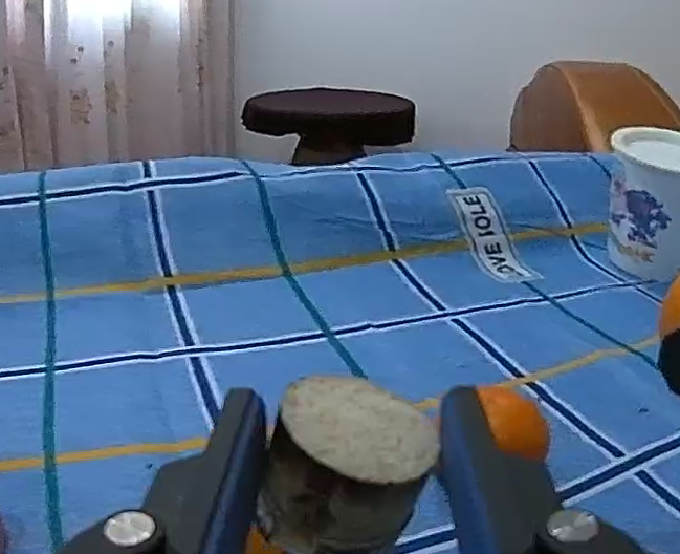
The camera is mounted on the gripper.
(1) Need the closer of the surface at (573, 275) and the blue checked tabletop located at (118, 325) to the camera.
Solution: The blue checked tabletop located at (118, 325).
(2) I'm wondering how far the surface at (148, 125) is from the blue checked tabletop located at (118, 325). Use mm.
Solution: 1846 mm.
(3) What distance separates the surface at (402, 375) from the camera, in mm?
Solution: 324 mm.
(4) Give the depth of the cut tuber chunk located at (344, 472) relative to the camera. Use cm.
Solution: 11 cm.
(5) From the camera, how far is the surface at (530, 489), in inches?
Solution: 3 in.
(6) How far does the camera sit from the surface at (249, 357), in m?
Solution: 0.34 m.
